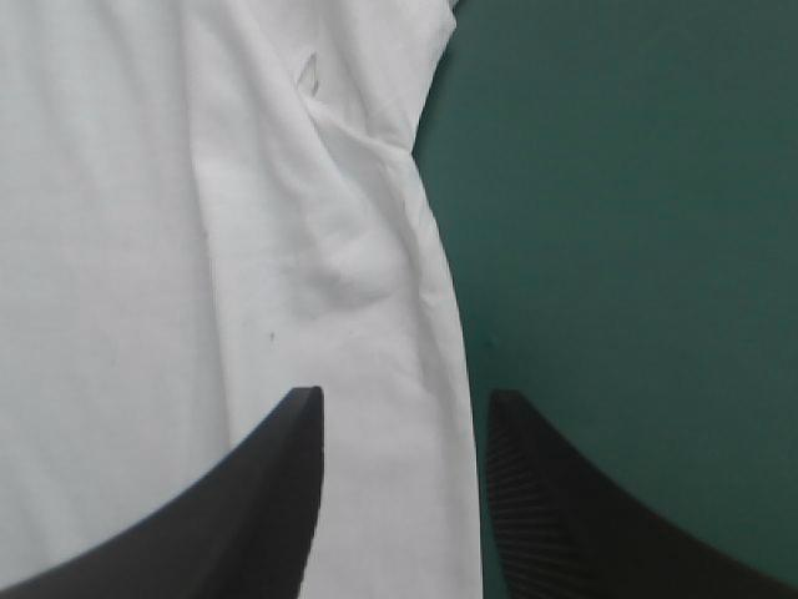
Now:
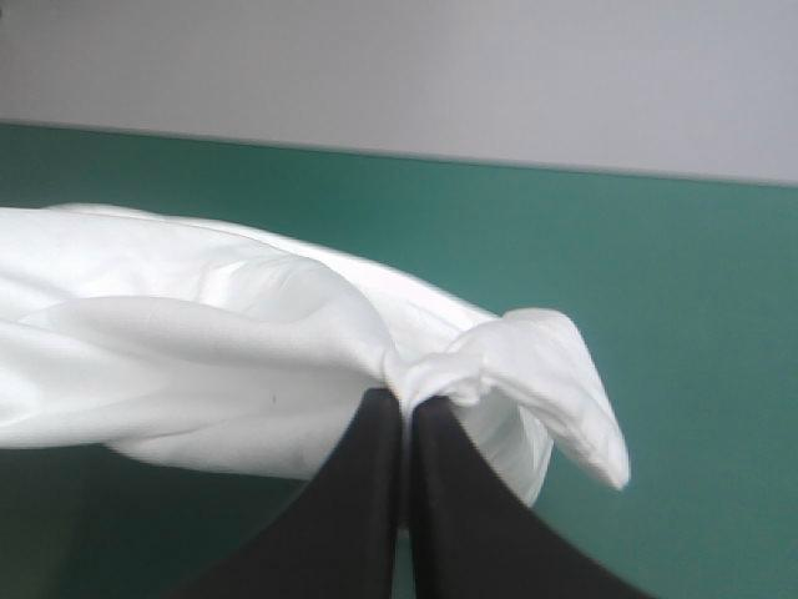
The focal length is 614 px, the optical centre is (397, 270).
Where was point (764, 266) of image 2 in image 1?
out of view
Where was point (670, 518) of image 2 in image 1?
[708, 80]
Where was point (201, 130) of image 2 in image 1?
out of view
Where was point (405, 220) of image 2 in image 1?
out of view
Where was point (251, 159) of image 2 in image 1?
out of view
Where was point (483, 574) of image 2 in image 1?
on the gripper
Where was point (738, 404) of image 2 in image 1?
out of view
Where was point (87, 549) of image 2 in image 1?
out of view
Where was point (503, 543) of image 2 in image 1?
on the gripper
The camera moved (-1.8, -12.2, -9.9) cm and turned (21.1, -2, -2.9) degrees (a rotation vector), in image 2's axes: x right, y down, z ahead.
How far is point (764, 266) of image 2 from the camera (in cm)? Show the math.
Same point in image 1: out of view, so can't triangulate
Depth: about 44.1 cm
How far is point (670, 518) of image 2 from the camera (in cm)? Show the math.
Same point in image 1: (708, 80)
Lens distortion: small
Corrected for the turn = (708, 80) rotated by (-21.1, 2, 2.9) degrees = (726, 327)
Parallax in y = 327 - 518 = -191 px
Pixels from centre = 327 - 270 = 57 px
Depth = (focal length * move down - pixels from centre * move ahead) / parallax = (614 * (-12.2) - 57 * (-9.9)) / (-191) = (-7490.8 - (-564.3)) / (-191) = -6926.5 / (-191) = 36.3 cm
